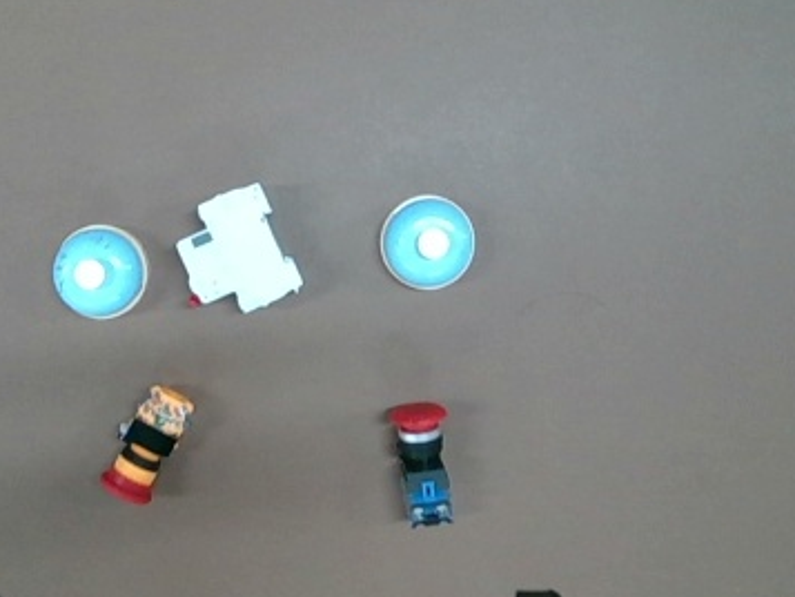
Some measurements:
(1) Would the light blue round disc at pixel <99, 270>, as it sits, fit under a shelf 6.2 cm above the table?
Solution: yes
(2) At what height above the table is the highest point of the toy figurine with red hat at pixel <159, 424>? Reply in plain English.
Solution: Its top is 3.3 cm up.
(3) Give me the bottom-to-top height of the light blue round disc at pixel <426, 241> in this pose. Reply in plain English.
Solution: It stands 2.8 cm high.
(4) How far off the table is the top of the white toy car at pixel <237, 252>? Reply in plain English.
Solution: Its top is 3.5 cm up.
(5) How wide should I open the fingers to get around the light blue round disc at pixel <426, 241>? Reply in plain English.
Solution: Approximately 6.1 cm.
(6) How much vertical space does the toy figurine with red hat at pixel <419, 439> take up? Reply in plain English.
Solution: Its top is 3.2 cm up.
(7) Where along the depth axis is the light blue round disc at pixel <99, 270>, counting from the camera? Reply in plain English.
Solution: The camera is 55.7 cm from the light blue round disc at pixel <99, 270>.
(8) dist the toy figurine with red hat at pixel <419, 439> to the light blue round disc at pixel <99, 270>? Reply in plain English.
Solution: Approximately 23.8 cm.
